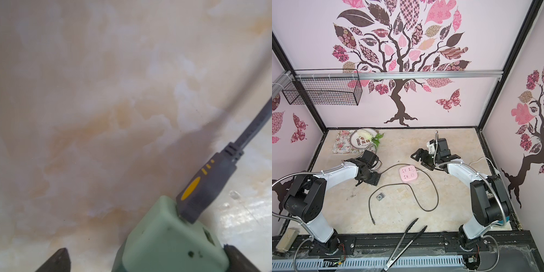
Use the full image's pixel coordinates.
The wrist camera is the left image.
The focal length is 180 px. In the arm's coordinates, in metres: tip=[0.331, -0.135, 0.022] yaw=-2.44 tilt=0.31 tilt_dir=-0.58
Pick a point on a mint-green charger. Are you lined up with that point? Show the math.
Mint-green charger: at (171, 259)
Going straight down, the gripper lands at: (143, 259)
Gap right in the picture ≈ 0.013 m
Gap up in the picture ≈ 0.012 m
Picture right, in the arm's axes = (cos(yaw), sin(yaw)) = (cos(-2.44), sin(-2.44)) = (-0.764, -0.645)
Picture up, in the arm's axes = (-sin(yaw), cos(yaw)) = (0.645, -0.764)
Move = gap right * picture right + gap up * picture up = 0.013 * (-0.764, -0.645) + 0.012 * (0.645, -0.764) = (-0.002, -0.018) m
Target = tip + move = (0.331, -0.135) + (-0.002, -0.018) = (0.329, -0.153) m
Distance to move = sqrt((-0.002)^2 + (-0.018)^2) = 0.018 m
Lined up (within 0.02 m)? 0.018 < 0.02, so yes
